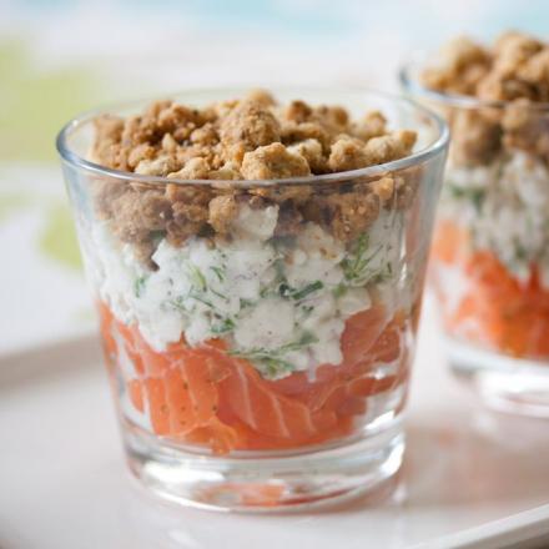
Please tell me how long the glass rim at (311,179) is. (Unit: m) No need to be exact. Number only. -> 0.08
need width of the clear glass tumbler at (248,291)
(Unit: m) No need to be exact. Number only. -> 0.09
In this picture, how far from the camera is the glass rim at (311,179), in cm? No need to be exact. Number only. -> 35
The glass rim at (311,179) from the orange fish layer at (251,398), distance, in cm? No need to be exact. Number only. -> 5
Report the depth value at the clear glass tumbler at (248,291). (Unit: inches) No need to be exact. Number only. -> 14
